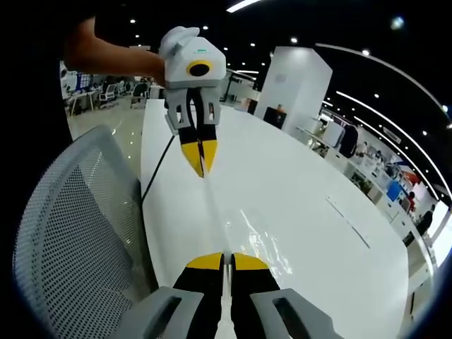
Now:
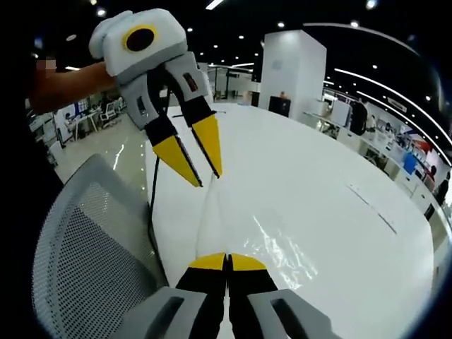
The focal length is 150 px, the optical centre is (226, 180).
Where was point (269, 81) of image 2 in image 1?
[269, 92]
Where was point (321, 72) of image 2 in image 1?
[322, 92]
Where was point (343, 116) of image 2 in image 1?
[335, 137]
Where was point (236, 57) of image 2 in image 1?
[243, 63]
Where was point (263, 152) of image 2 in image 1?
[250, 155]
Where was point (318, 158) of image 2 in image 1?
[301, 169]
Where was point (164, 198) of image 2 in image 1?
[155, 178]
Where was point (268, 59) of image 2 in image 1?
[273, 71]
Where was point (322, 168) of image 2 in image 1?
[303, 178]
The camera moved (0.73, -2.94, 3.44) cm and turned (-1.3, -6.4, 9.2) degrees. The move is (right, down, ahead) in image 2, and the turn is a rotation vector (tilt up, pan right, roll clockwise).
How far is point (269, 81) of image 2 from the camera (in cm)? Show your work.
Match in image 1: (269, 92)
Lens distortion: too large to triangulate
Depth ~ 239.2 cm
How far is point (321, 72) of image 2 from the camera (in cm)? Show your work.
Match in image 1: (322, 92)
Lens distortion: too large to triangulate
Depth ~ 192.6 cm
